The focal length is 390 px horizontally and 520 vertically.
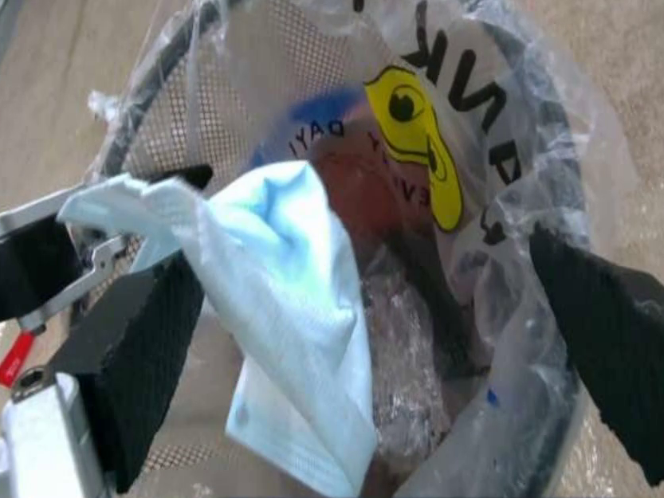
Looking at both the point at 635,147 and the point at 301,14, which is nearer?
the point at 301,14

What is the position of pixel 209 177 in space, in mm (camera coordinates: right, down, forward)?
(-86, -38, 274)

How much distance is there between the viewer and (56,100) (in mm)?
1202

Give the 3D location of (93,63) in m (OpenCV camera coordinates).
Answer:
(-0.701, -0.411, 1.156)

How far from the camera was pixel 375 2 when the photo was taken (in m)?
0.201

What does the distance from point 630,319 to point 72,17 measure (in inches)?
67.39

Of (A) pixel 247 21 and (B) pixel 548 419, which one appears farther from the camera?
(A) pixel 247 21

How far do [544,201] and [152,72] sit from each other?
219 mm

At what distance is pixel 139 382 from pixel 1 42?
2160mm

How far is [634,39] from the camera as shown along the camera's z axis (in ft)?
1.449

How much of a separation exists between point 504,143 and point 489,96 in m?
0.017

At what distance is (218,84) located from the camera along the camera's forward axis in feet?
0.833

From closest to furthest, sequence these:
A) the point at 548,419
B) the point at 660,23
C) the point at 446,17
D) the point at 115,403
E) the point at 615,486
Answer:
the point at 115,403, the point at 548,419, the point at 446,17, the point at 615,486, the point at 660,23

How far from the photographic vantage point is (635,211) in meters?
0.392

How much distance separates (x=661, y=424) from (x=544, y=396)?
56 millimetres

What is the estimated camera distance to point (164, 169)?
258 millimetres

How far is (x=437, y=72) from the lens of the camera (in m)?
0.189

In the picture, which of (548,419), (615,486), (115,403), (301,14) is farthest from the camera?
(615,486)

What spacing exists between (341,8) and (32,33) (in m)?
1.805

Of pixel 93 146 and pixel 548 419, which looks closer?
pixel 548 419

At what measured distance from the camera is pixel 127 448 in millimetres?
81

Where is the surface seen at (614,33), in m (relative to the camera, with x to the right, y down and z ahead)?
(0.343, -0.197, 0.456)

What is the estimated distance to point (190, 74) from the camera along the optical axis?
0.797 ft
